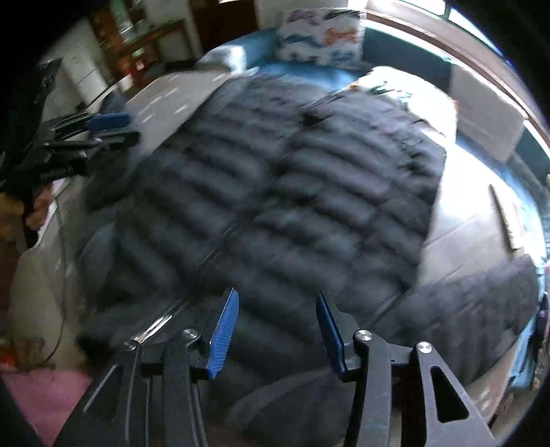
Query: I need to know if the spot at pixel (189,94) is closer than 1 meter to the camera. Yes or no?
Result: yes
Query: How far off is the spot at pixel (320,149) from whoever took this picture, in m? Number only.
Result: 0.248
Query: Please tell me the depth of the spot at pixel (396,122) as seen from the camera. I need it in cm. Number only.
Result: 26.2
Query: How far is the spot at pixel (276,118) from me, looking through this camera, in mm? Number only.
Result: 272
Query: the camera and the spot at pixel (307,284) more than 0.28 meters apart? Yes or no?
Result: no
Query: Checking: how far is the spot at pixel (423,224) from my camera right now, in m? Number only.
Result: 0.209
